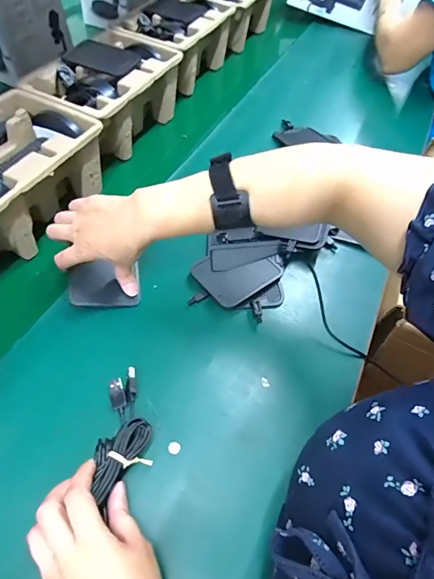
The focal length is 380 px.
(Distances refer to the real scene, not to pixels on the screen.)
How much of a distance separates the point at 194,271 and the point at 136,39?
1.433ft

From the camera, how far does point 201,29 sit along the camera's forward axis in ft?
2.20

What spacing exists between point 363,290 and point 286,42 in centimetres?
83.5

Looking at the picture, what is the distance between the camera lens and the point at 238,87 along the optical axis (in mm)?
870

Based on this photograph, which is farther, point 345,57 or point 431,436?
point 345,57

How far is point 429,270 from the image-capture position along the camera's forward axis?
9.24 inches

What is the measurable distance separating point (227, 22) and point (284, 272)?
0.57 metres

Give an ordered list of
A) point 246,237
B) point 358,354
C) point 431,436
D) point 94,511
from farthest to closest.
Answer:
point 358,354
point 246,237
point 94,511
point 431,436

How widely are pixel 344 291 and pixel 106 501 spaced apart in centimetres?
35.6

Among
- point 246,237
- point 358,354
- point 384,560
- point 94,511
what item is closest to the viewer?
point 384,560

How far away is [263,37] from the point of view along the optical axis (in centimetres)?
96.1

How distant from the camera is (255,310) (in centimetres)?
45.3

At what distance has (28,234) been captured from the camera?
450mm

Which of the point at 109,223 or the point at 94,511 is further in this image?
the point at 109,223

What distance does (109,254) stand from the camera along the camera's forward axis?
38.8 cm

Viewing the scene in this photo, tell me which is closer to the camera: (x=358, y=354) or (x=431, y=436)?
(x=431, y=436)

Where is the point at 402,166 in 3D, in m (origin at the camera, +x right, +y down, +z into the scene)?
(0.147, -0.098, 0.300)

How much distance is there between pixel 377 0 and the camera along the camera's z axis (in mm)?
909

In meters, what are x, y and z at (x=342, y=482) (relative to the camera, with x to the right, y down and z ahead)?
(0.071, 0.109, 0.213)

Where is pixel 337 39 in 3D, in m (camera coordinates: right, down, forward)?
(0.298, -0.621, 0.937)

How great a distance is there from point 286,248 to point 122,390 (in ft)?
0.88

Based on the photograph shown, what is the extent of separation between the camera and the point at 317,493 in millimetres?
222

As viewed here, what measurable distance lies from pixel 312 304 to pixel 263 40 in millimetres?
824
